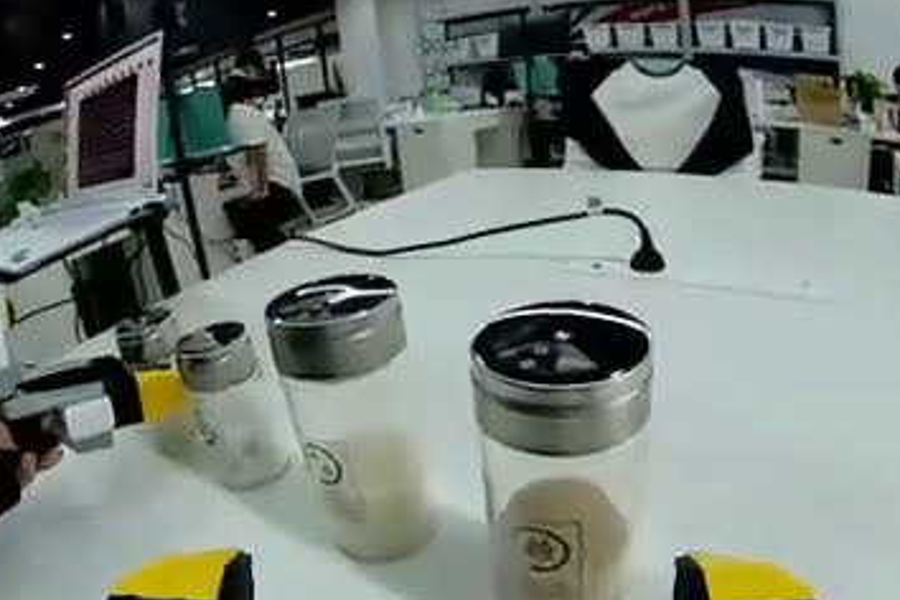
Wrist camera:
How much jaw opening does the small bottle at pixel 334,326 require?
4.6 cm
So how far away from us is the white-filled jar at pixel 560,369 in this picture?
13.9 cm
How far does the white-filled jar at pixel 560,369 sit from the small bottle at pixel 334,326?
8.5 cm
